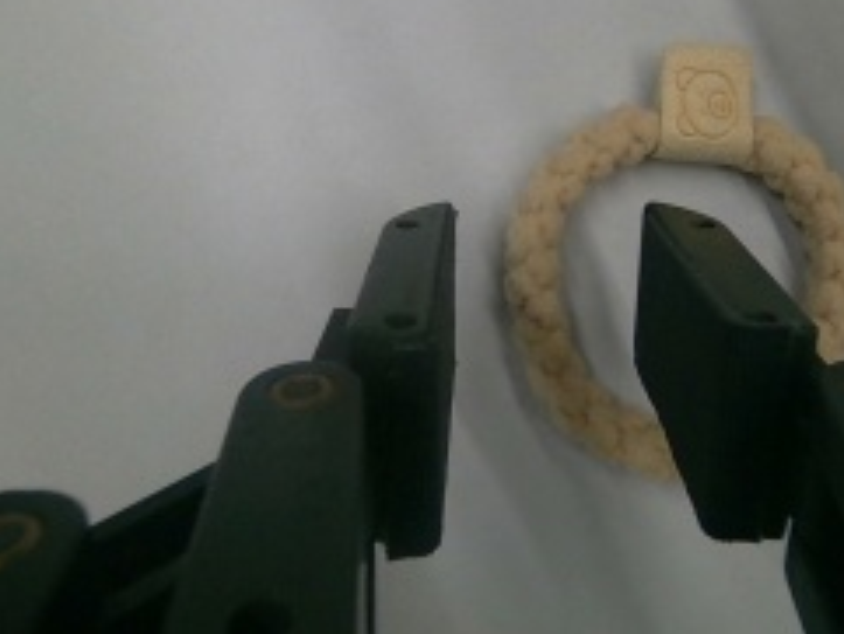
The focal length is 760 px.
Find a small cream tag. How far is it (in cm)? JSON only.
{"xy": [705, 103], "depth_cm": 11.4}
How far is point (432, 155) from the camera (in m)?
0.118
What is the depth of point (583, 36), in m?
0.120
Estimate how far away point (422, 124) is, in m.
0.118
